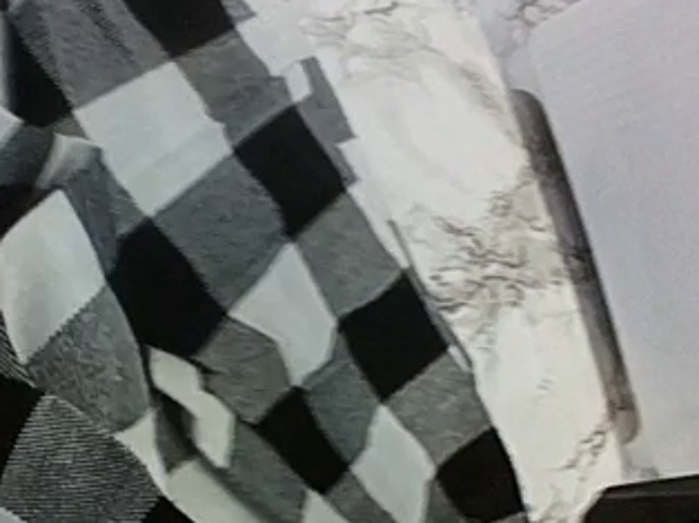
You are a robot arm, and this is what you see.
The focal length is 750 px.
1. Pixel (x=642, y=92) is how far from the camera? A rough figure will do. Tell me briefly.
Depth: 0.38 meters.
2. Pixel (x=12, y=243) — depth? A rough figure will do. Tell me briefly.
Roughly 0.16 meters.
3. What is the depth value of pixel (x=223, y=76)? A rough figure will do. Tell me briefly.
About 0.24 meters.
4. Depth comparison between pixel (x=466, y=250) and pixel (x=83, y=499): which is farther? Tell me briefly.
It would be pixel (x=466, y=250).
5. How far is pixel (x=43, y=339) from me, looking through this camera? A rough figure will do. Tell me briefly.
Close to 0.16 meters.
